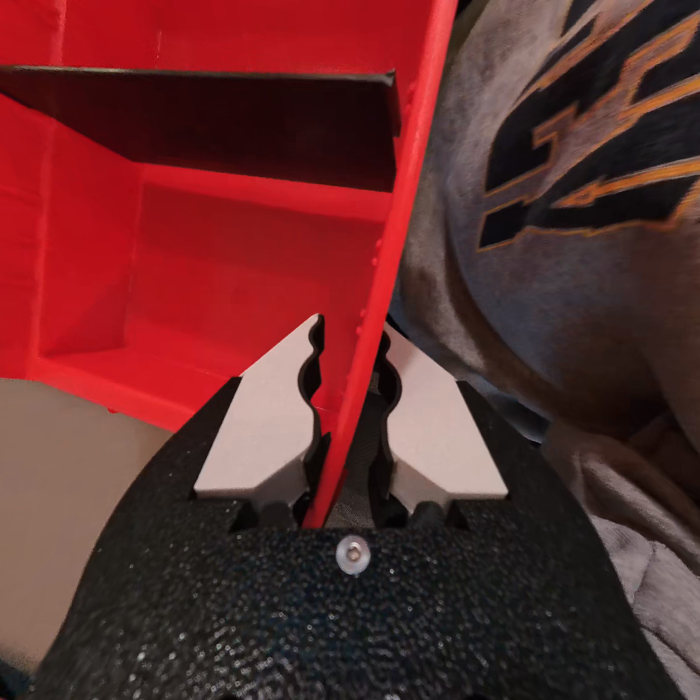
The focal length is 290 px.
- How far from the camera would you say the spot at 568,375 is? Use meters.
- I'd estimate 0.227 meters.
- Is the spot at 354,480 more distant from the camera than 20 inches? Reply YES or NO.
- NO
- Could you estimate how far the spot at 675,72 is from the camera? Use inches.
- It's about 4.4 inches away.
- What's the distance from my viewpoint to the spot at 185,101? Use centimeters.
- Looks like 11.4 centimeters.
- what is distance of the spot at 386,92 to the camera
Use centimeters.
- Around 8.9 centimeters.
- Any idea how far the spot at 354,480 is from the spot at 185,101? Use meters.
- Looks like 0.230 meters.
